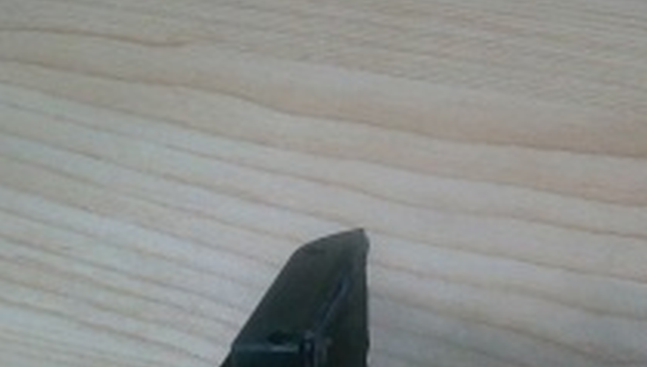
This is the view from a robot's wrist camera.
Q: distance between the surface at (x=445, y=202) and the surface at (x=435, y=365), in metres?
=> 0.04 m.
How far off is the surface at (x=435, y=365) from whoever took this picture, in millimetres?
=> 120 mm.
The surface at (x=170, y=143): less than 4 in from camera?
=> No.
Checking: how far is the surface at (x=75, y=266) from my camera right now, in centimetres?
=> 15 cm.
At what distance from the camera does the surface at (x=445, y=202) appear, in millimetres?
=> 145 mm.
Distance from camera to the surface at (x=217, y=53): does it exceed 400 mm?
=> No.
